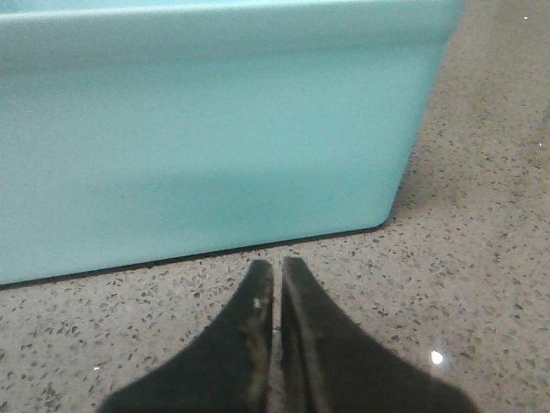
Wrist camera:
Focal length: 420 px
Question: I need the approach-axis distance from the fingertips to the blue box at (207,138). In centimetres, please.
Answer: 4.4

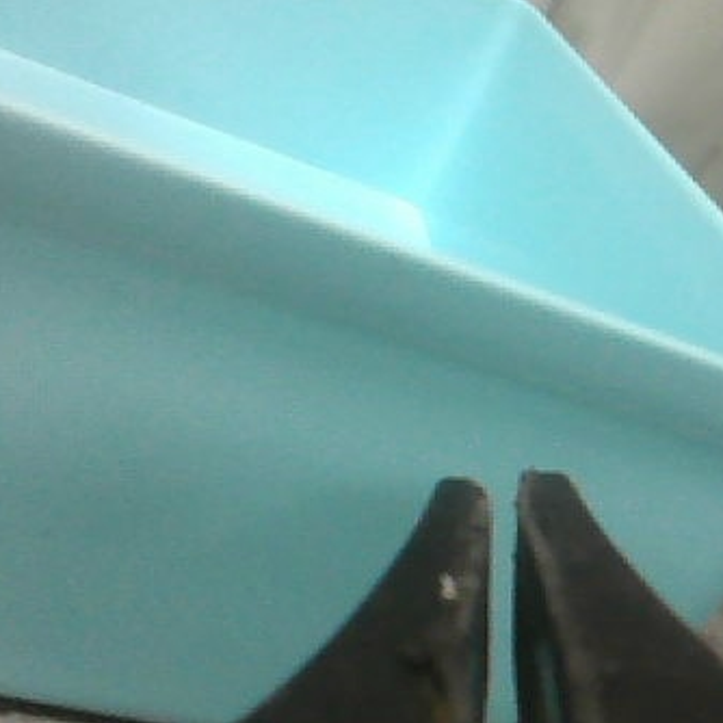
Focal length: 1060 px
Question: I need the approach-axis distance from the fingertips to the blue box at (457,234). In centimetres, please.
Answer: 29.8

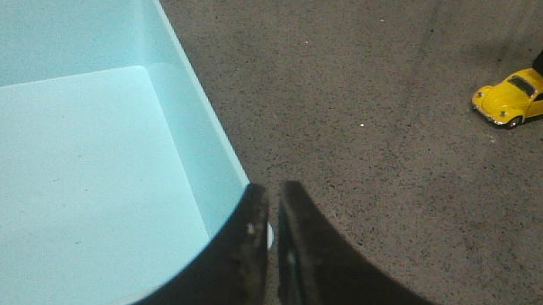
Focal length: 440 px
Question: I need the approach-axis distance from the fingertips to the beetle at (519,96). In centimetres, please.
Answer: 31.9

